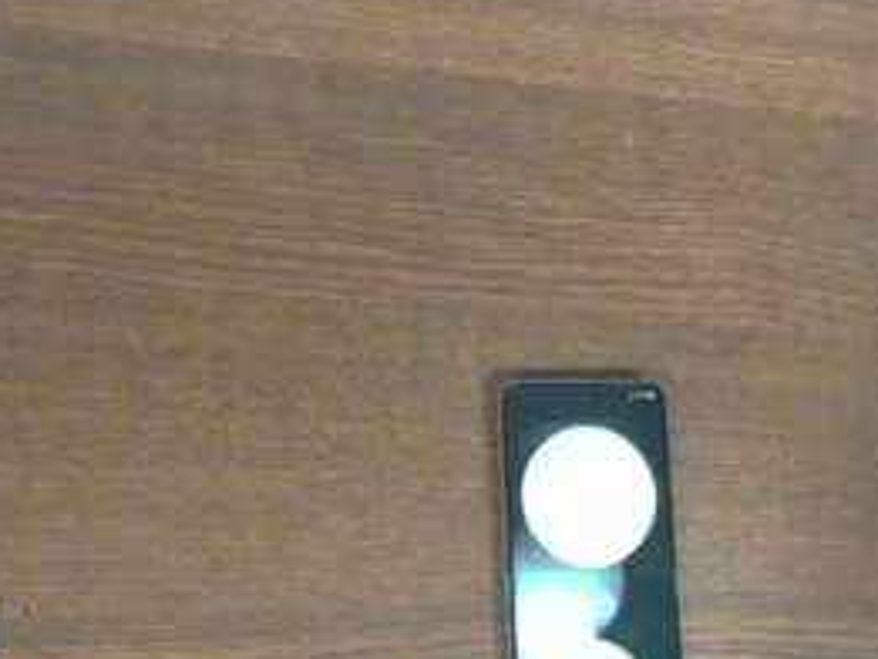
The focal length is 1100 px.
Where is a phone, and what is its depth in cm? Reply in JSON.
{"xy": [587, 492], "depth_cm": 44.9}
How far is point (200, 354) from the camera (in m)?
0.431
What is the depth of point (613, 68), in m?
0.503
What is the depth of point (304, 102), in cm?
46.5
